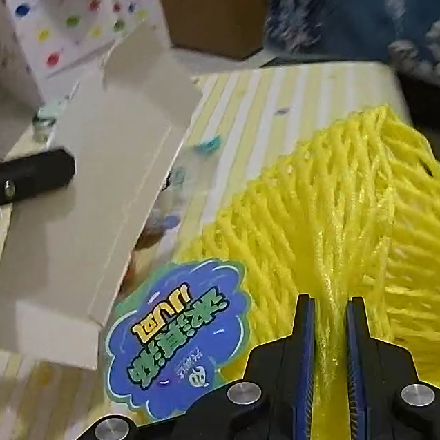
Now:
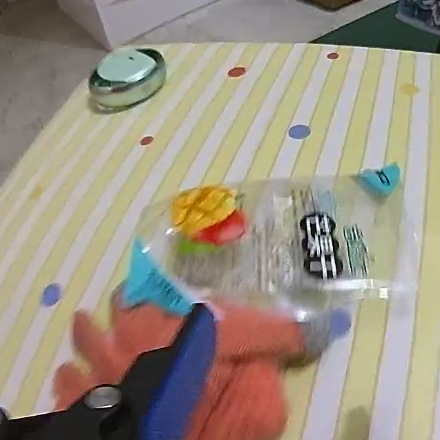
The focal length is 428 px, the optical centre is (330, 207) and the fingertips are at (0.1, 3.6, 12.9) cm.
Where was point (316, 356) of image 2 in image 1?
[142, 279]
